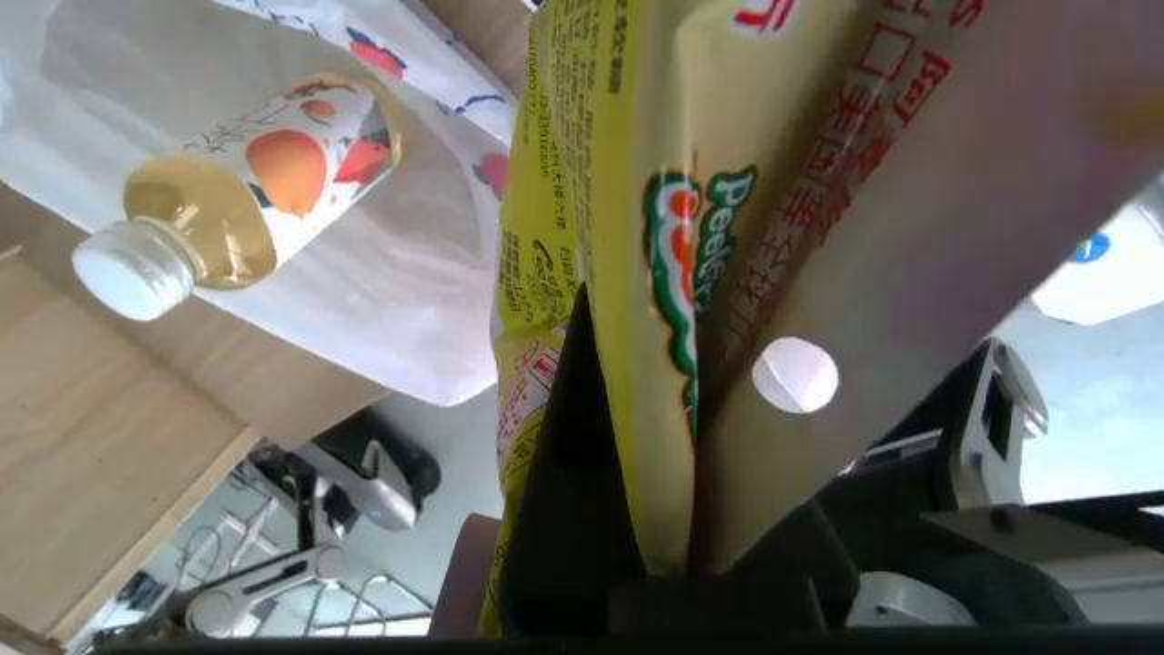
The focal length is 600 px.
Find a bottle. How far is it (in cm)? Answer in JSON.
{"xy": [231, 201], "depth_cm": 26.1}
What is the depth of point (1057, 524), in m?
0.32
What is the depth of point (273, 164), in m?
0.28
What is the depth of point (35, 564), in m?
0.52
